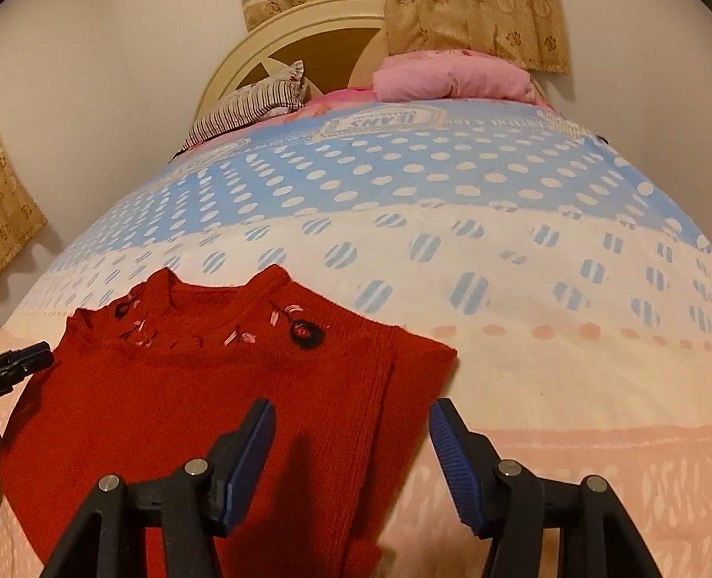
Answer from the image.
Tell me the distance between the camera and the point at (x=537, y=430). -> Roughly 130 mm.
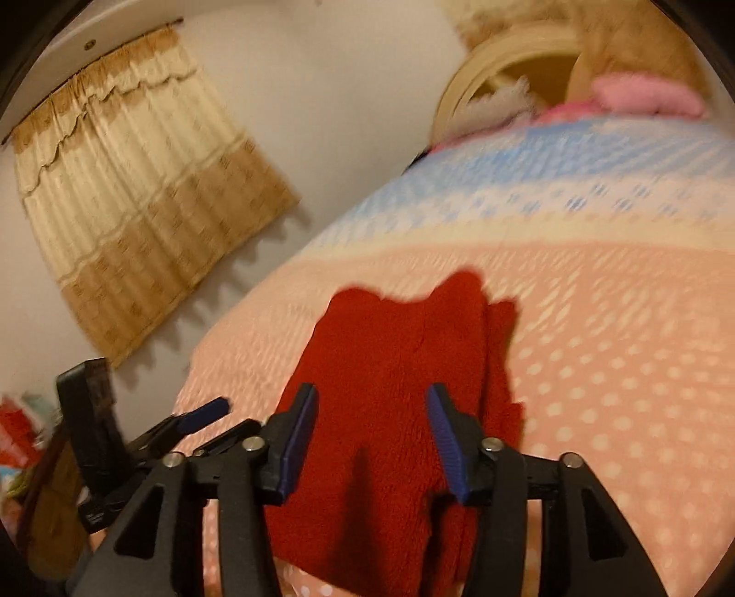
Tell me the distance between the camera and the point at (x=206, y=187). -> Roughly 1287 mm.
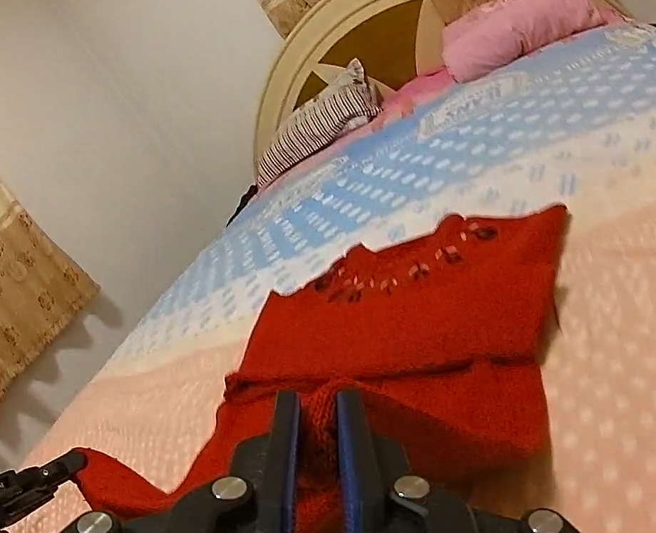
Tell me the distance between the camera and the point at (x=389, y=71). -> Roughly 1797 mm.
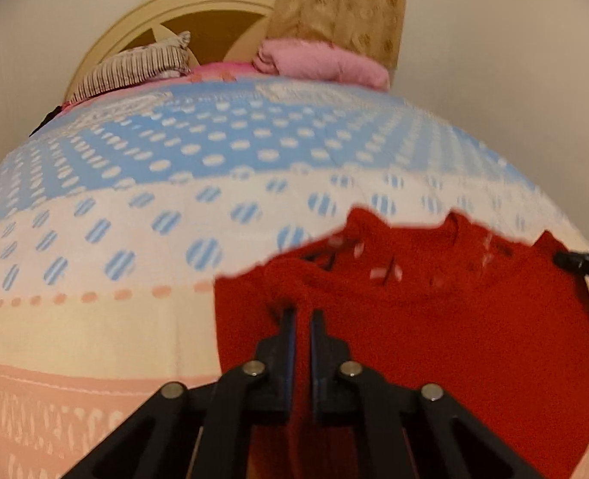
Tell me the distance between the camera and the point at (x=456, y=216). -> Roughly 266 mm.
